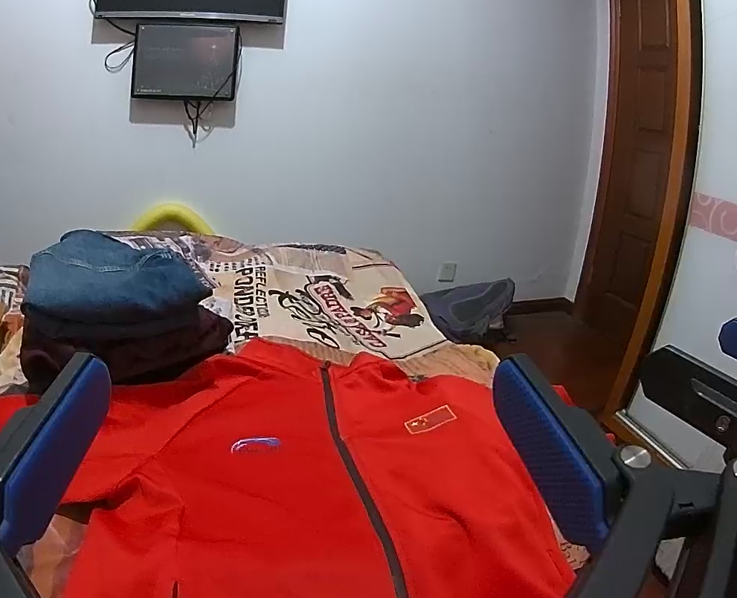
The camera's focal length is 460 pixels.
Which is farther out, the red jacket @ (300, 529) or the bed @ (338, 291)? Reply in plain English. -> Of the two, the red jacket @ (300, 529) and the bed @ (338, 291), the farther is the bed.
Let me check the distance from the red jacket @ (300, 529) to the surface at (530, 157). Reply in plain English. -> The real-world distance between the red jacket @ (300, 529) and the surface at (530, 157) is approximately 209.8 cm.
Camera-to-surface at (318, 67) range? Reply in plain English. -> The z-distance from the camera to the surface at (318, 67) is 160.4 cm.
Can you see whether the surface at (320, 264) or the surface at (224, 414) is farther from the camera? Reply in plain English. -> Comparing the surface at (320, 264) with the surface at (224, 414), the object at greater depth is the surface at (320, 264).
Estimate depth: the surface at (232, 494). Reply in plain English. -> The surface at (232, 494) has a depth from the camera of 41.2 cm.
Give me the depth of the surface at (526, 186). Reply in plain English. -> The depth of the surface at (526, 186) is 213.0 cm.
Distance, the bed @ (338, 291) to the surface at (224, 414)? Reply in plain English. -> The real-world distance between the bed @ (338, 291) and the surface at (224, 414) is approximately 52.6 cm.
